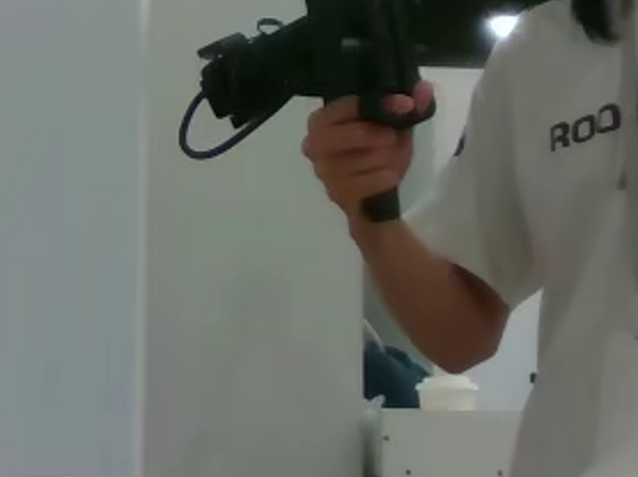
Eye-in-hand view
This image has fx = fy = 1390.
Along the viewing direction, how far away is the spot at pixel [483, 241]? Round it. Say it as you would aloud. one hundred eighteen centimetres
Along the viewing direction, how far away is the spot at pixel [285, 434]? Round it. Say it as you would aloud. two hundred centimetres
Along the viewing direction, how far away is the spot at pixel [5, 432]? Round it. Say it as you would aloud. seventy-eight centimetres
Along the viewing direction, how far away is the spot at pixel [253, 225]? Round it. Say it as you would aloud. two hundred two centimetres
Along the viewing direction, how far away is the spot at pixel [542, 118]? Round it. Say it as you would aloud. one hundred thirteen centimetres
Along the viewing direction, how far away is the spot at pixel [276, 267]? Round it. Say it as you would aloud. two hundred two centimetres
